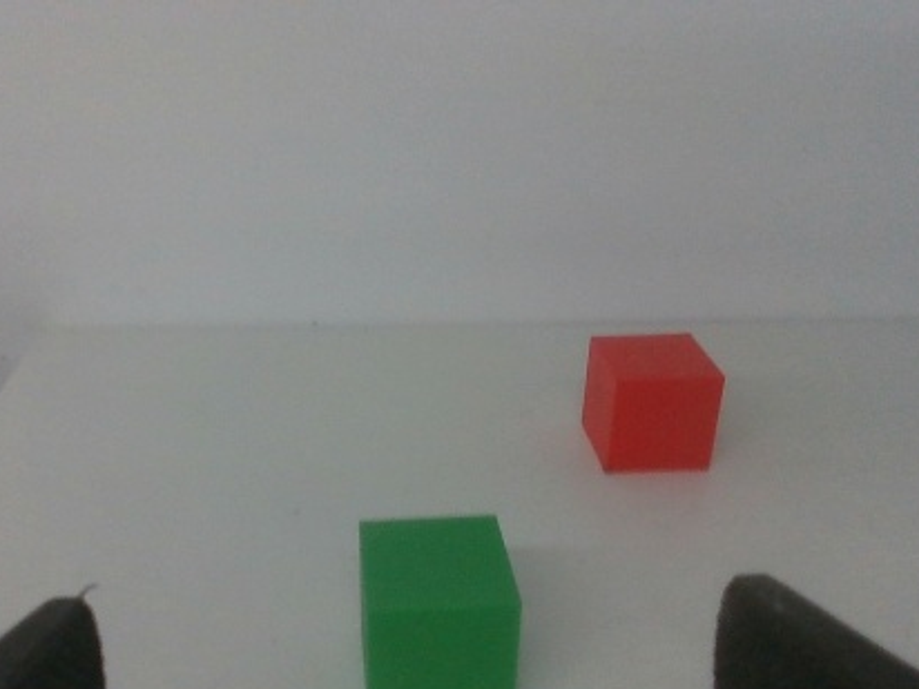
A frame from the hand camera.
Assuming the camera doesn't move, which way should the red cube @ (652, 375) be pushed sideways so it sits in the horizontal centre of the image? Left.
In the picture, would the green cube @ (438, 580) be moved right or left to get to the red cube @ (652, 375)? Right.
Looking at the frame, which way is the green cube @ (438, 580) from the red cube @ (652, 375), up or down? Down.
Is the measured width of the red cube @ (652, 375) below 90 millimetres? Yes.
